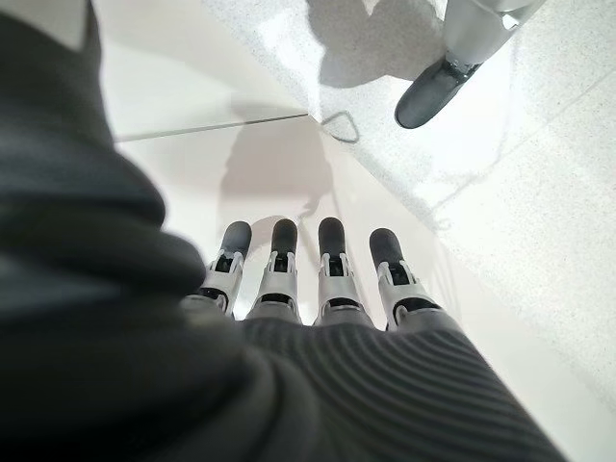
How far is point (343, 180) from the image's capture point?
38.7 centimetres

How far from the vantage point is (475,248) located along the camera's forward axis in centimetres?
56.0

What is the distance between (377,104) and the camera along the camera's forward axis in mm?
509

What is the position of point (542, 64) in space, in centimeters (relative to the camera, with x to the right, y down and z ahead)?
(39.6, -25.8, 42.6)

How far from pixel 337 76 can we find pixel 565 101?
1.179 ft

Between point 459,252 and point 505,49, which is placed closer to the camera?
point 505,49

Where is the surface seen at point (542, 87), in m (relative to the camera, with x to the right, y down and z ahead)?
(0.404, -0.228, 0.437)

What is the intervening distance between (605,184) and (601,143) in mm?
70

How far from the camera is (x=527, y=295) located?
568mm

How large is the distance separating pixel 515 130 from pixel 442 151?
110 millimetres

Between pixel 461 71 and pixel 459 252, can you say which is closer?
pixel 461 71

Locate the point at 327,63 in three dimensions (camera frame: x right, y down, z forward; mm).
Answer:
(79, -300, 505)

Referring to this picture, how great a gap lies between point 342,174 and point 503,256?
400mm

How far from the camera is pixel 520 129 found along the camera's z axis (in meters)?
0.47

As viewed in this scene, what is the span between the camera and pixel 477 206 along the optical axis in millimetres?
529

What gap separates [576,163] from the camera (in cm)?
46.3

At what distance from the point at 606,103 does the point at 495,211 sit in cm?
21.9

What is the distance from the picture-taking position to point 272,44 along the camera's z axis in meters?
0.52

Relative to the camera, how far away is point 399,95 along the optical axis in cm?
49.5

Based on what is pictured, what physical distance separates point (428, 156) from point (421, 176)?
3.8 centimetres
